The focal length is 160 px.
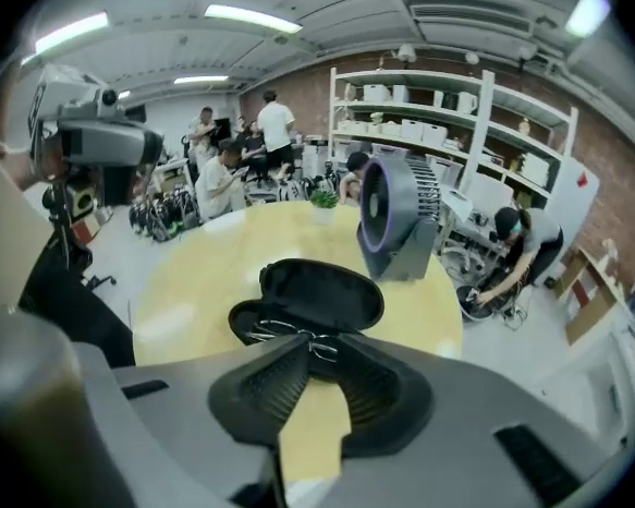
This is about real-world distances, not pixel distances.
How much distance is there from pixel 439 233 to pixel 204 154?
147.88 inches

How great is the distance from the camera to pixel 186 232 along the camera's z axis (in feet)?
5.35

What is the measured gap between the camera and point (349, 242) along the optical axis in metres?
0.35

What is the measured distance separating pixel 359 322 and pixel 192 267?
307 mm

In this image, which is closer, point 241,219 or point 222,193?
point 241,219

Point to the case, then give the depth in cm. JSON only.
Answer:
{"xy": [325, 290], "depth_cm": 21.8}

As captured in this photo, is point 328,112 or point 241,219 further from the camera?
point 328,112

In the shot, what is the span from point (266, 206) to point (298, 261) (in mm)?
334

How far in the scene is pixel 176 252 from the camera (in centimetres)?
30.3

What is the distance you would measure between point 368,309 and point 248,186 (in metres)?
3.23

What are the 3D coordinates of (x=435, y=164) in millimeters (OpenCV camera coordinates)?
(1293, -994, 1443)

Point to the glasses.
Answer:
[276, 329]

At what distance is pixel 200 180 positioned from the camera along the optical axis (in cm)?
135.6

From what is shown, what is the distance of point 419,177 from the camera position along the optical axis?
0.18 meters

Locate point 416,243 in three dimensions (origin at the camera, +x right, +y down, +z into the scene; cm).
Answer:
(12.8, -1.3, 19.2)

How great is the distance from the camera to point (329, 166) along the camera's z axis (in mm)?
2252

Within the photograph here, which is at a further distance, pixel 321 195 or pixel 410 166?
pixel 321 195

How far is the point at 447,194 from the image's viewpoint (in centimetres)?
100.8

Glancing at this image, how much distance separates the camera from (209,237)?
1.153ft
